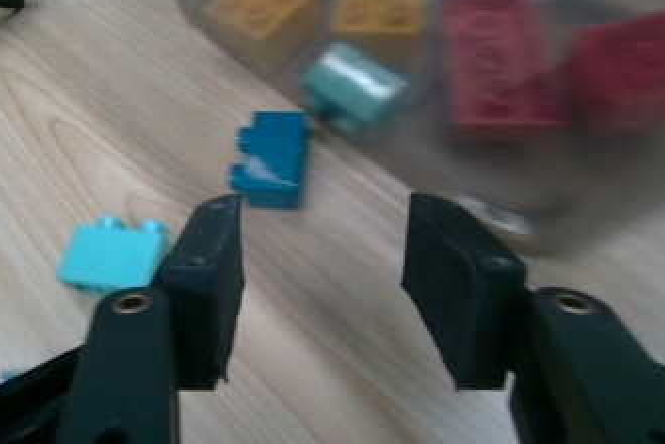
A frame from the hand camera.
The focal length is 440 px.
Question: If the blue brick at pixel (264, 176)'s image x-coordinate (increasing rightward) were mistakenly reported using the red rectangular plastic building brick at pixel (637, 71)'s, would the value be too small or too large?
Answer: too large

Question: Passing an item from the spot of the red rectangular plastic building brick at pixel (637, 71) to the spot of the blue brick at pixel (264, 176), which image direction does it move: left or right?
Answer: left

